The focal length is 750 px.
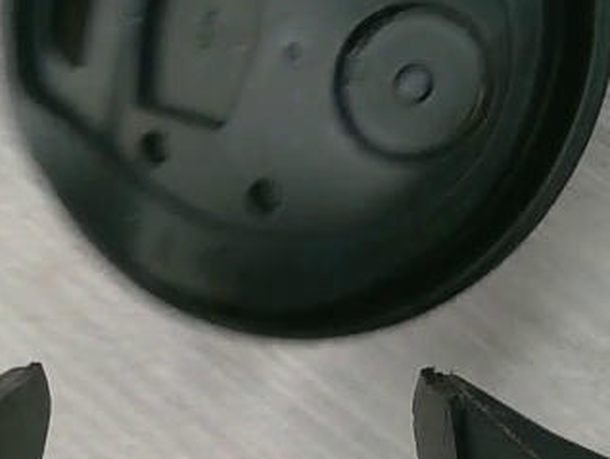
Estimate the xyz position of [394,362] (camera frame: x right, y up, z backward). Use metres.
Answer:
(0.025, -0.037, -0.210)

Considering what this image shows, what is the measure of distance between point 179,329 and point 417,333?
7.1 centimetres

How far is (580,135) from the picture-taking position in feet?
0.345

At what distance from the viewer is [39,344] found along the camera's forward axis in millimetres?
237

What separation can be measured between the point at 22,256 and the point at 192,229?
0.145 meters

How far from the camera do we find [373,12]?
9.8 cm

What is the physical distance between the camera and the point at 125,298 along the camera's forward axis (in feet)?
0.744

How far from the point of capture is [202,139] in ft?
0.341

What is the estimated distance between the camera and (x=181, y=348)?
0.738 feet

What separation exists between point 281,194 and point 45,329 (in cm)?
15.9

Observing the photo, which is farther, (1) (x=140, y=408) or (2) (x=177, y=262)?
(1) (x=140, y=408)

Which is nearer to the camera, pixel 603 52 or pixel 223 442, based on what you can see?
pixel 603 52

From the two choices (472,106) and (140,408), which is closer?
(472,106)

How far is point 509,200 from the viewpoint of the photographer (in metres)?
0.105

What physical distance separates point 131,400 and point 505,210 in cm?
16.2

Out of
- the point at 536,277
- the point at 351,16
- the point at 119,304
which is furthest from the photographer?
the point at 119,304

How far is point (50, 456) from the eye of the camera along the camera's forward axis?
0.245 m

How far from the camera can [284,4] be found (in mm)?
99

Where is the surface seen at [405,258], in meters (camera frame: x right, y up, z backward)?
(0.014, -0.004, -0.106)

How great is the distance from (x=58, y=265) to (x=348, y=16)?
0.160 meters

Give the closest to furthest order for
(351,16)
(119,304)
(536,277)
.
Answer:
(351,16) → (536,277) → (119,304)

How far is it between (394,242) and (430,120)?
1.7 centimetres

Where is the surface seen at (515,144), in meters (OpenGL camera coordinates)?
(0.027, 0.011, -0.103)
